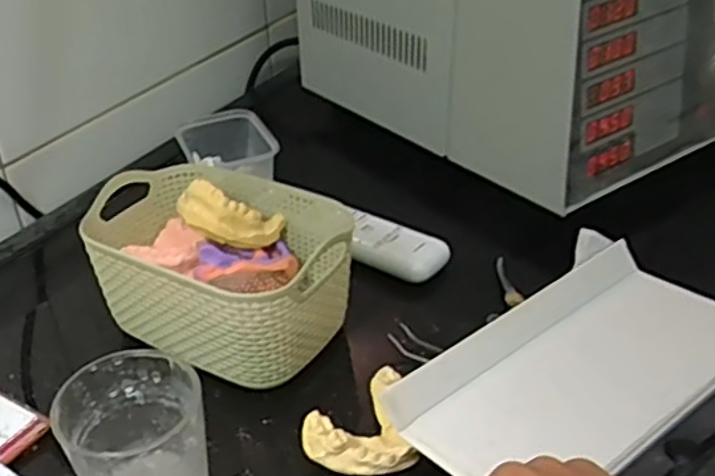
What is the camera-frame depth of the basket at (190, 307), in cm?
49.8
